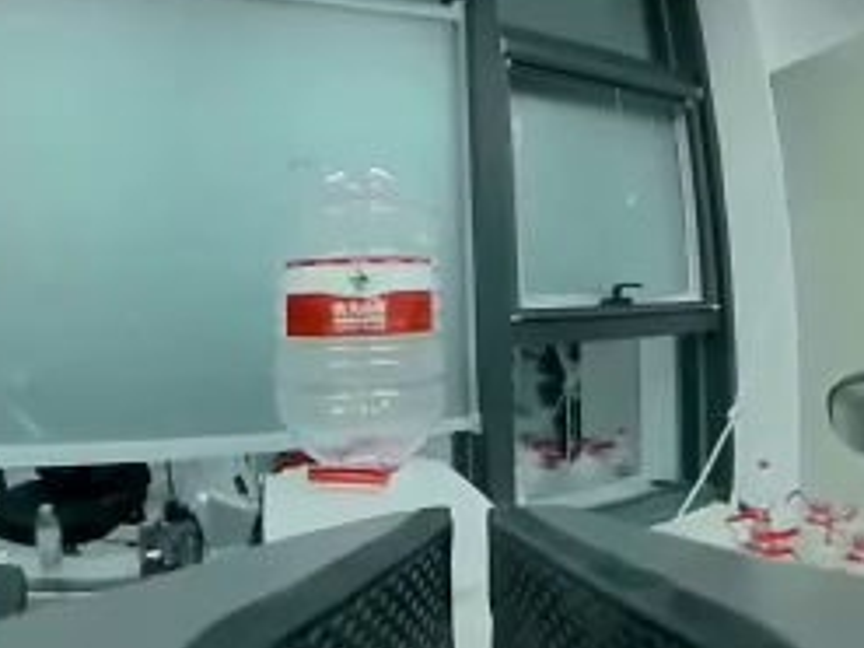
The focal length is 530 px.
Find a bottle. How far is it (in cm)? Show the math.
Position in the image: (362, 362)
Edge pixels: (360, 169), (360, 467)
Size in pixels = 467 − 169 = 298 px
Real size ≈ 39.4 cm
Depth = focal length × real size / size in pixels = 530 × 39.4 / 298 = 70.1 cm
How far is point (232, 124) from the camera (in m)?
1.207
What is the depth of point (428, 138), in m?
1.420
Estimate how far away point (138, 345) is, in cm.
107.8
